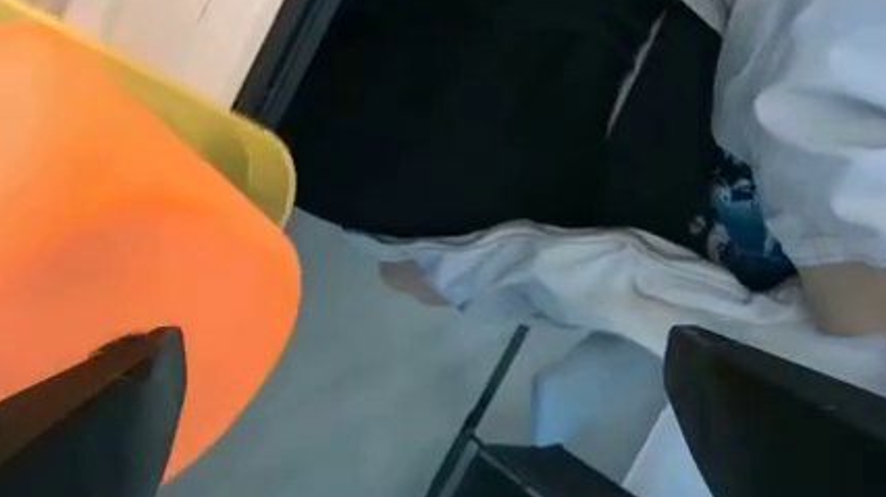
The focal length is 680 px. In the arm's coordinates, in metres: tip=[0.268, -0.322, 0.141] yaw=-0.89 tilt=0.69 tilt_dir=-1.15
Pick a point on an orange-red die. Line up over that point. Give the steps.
Orange-red die: at (13, 248)
Going straight down, the gripper lands at: (106, 113)
Gap right in the picture ≈ -0.049 m
Gap up in the picture ≈ 0.015 m (as if seen from straight overhead; perspective puts the point's pixel below the landing spot)
Picture right, in the arm's axes = (cos(yaw), sin(yaw)) = (cos(-0.89), sin(-0.89)) = (0.629, -0.777)
Picture up, in the arm's axes = (-sin(yaw), cos(yaw)) = (0.777, 0.629)
Move = gap right * picture right + gap up * picture up = -0.049 * (0.629, -0.777) + 0.015 * (0.777, 0.629) = (-0.019, 0.048) m
Target = tip + move = (0.268, -0.322) + (-0.019, 0.048) = (0.249, -0.274) m
Distance to move = sqrt((-0.019)^2 + 0.048^2) = 0.052 m
Lined up already (within 0.02 m)? 0.052 >= 0.02, so no
